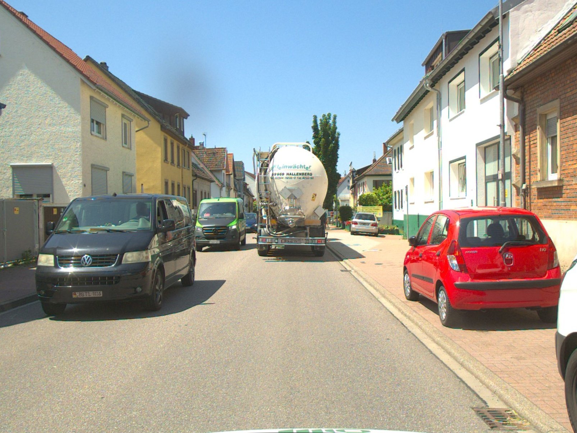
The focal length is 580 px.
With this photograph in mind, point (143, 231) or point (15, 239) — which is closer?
point (143, 231)

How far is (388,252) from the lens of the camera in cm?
2192

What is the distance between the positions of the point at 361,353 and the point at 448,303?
1.95 meters

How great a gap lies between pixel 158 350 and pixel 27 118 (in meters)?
19.6

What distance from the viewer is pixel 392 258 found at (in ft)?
63.3

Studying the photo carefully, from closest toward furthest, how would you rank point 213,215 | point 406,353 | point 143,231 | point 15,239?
point 406,353
point 143,231
point 15,239
point 213,215

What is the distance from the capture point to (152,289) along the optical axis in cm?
958

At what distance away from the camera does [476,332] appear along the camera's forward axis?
7.42m

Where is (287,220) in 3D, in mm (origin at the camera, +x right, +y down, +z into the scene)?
(-42, 117, 19217)

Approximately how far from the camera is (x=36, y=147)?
923 inches

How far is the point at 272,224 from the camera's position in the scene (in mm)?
19712

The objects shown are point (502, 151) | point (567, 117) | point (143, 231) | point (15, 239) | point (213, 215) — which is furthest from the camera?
point (213, 215)

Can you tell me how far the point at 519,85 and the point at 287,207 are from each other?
8.33 meters

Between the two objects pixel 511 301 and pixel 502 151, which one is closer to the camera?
pixel 511 301

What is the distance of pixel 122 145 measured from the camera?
29.0 metres

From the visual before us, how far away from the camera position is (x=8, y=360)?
656cm

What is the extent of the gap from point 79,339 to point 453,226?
520cm

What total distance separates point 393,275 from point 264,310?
5635mm

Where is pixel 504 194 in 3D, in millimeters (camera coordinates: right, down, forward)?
(5262, -514, 14152)

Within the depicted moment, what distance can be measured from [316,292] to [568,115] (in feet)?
21.3

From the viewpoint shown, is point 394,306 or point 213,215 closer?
point 394,306

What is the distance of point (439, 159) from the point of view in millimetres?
22805

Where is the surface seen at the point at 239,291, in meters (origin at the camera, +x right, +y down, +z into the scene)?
(-1.01, 1.47, 11.94)
